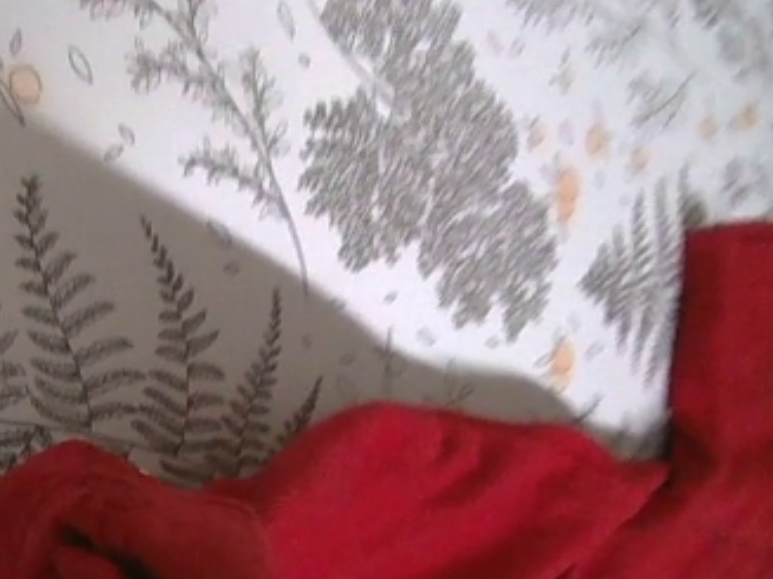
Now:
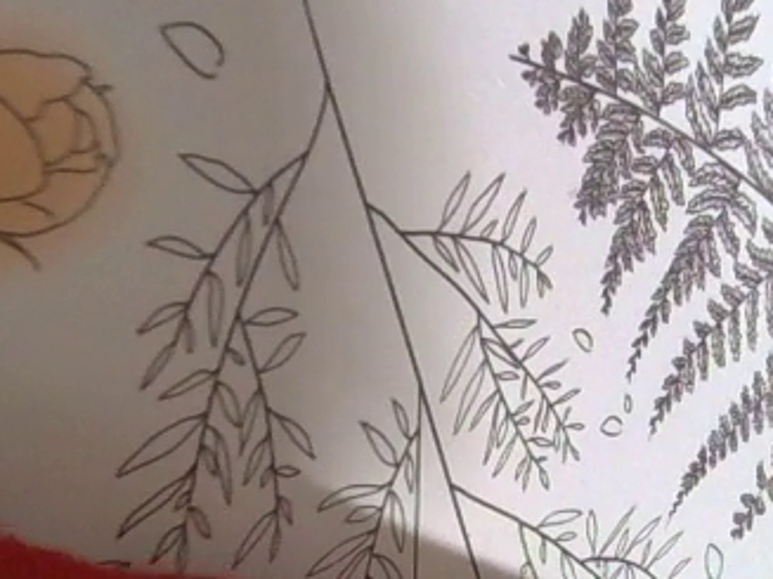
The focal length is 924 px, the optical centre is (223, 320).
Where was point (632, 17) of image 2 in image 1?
out of view
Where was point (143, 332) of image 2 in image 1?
out of view
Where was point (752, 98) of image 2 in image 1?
out of view
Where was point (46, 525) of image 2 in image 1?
out of view
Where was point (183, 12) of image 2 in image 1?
out of view
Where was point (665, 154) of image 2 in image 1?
out of view
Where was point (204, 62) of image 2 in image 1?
out of view
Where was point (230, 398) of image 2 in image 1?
out of view
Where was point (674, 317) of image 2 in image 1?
out of view
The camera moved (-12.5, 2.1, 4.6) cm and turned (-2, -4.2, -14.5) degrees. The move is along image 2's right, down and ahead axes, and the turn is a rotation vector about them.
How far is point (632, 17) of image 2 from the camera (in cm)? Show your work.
Same point in image 1: out of view, so can't triangulate
Depth ≈ 11.8 cm
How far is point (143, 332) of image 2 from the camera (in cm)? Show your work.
Same point in image 1: out of view, so can't triangulate
Depth ≈ 8.9 cm
